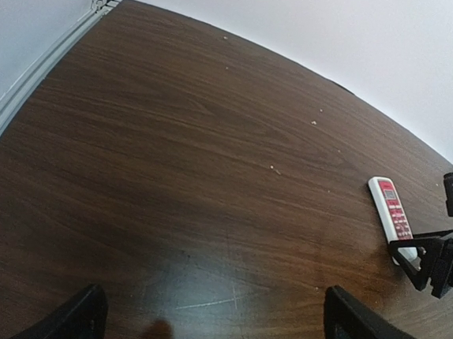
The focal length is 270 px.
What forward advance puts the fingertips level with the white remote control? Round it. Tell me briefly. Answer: Still 0.18 metres.
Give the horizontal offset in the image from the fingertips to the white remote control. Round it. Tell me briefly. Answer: Probably 0.25 metres right.
